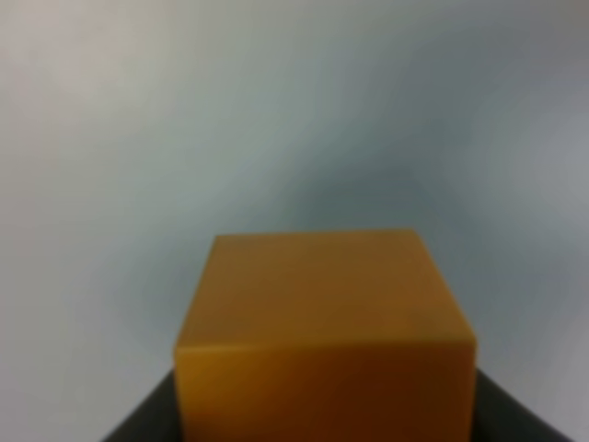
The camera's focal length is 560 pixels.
1. Depth comparison between the spot at pixel (101,81) and the spot at pixel (571,300): which is farther?
[A] the spot at pixel (101,81)
[B] the spot at pixel (571,300)
B
2. How far is the spot at pixel (571,300) located from the spot at pixel (101,81)?
[A] 34.8 cm
[B] 72.1 cm
[C] 16.8 cm
C
3. Report the depth value at the spot at pixel (293,173).
[A] 11.3 cm
[B] 17.3 cm
[C] 7.3 cm
[D] 4.8 cm
B
